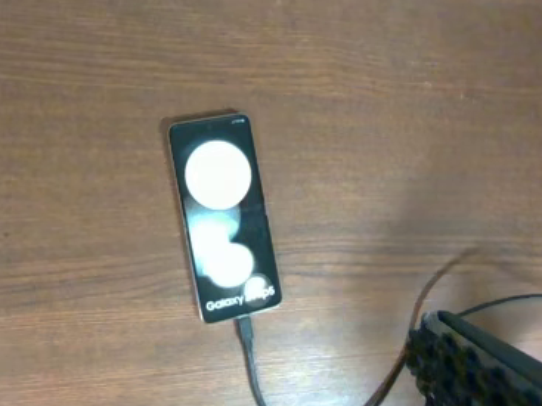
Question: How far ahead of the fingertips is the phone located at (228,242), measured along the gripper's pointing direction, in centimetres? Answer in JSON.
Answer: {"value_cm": 25.6}

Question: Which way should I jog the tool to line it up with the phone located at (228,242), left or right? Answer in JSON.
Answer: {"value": "right"}

